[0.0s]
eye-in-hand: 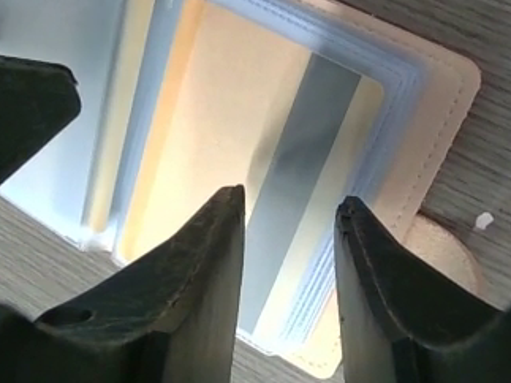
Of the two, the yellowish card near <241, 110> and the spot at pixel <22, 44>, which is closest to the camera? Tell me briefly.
The yellowish card near <241, 110> is closer to the camera.
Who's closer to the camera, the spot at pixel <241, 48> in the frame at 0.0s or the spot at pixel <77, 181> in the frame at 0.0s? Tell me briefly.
The nearer one is the spot at pixel <241, 48> in the frame at 0.0s.
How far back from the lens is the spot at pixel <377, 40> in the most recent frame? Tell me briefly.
Roughly 136 mm from the viewpoint.
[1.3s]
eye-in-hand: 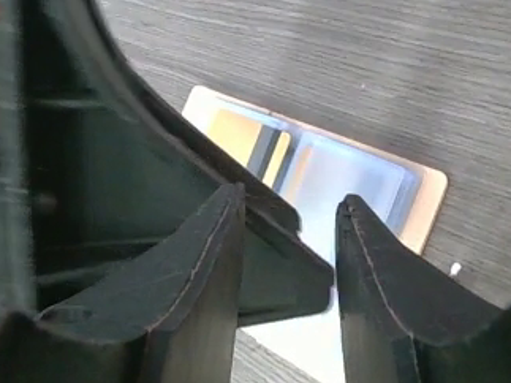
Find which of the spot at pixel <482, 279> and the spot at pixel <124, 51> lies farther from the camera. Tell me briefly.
The spot at pixel <124, 51>, it's more distant.
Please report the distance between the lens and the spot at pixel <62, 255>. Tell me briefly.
Close to 147 mm.
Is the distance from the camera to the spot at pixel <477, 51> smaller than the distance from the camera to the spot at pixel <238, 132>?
Yes
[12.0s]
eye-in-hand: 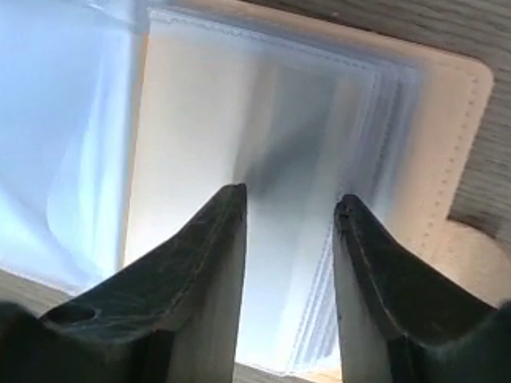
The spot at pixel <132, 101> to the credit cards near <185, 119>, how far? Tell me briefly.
Just about 15 mm.
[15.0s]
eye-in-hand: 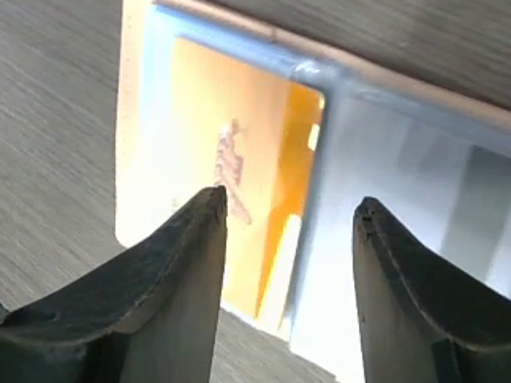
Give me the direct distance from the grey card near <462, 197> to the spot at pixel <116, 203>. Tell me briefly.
That's roughly 143 mm.
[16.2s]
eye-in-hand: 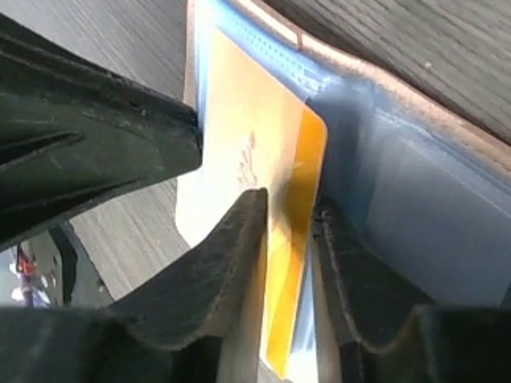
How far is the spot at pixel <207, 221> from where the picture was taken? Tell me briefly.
It's 205 mm away.
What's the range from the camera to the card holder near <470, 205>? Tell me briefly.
115 mm from the camera.
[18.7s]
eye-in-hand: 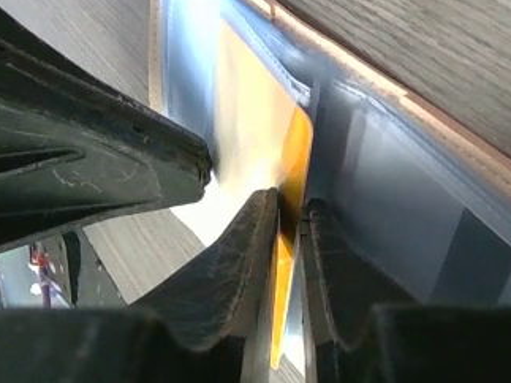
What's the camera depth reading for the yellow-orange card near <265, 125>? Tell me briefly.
The yellow-orange card near <265, 125> sits about 159 mm away.
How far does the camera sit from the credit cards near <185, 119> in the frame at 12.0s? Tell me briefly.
About 157 mm.
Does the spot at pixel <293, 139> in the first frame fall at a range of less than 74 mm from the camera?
No
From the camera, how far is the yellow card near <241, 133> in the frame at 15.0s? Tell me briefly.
Roughly 187 mm from the viewpoint.
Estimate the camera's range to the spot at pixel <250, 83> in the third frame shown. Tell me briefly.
147 mm.
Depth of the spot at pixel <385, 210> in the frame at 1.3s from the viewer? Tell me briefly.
It's 267 mm away.
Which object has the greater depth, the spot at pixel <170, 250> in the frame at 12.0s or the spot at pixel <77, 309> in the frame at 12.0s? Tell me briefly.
the spot at pixel <170, 250> in the frame at 12.0s
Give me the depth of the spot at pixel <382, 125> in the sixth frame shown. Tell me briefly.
127 mm from the camera.
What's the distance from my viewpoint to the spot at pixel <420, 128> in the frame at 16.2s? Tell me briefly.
Somewhere near 121 mm.
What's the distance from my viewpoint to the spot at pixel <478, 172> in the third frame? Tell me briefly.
Looks like 145 mm.
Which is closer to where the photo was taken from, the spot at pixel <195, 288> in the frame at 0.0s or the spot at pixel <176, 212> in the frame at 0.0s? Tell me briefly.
The closer one is the spot at pixel <195, 288> in the frame at 0.0s.
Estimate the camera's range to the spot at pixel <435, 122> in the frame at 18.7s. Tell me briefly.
About 114 mm.
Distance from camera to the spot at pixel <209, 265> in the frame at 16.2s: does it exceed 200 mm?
No
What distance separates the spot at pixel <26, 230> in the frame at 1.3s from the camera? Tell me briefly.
It's roughly 134 mm from the lens.
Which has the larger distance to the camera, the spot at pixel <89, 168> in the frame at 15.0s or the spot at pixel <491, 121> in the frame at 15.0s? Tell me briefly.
The spot at pixel <89, 168> in the frame at 15.0s is the farther one.
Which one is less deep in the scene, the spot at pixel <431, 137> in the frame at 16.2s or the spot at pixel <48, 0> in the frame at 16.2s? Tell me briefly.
That's the spot at pixel <431, 137> in the frame at 16.2s.
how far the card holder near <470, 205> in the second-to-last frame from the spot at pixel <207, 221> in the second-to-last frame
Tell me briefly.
Around 106 mm, point to point.
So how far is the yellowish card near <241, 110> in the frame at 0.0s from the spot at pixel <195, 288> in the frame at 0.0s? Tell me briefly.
Around 77 mm, point to point.
